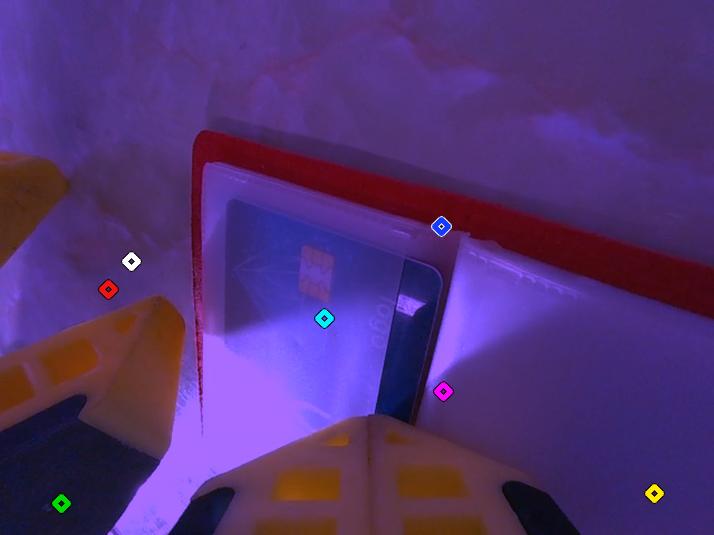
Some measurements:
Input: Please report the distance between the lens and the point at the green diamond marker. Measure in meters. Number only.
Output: 0.096
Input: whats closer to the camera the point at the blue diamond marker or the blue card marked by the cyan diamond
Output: point at the blue diamond marker
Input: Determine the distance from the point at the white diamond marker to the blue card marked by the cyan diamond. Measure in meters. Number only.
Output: 0.097
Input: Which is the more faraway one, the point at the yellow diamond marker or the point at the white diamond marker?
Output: point at the white diamond marker
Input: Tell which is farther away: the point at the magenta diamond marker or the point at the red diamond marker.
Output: point at the red diamond marker
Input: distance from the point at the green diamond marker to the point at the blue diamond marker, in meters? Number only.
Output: 0.102
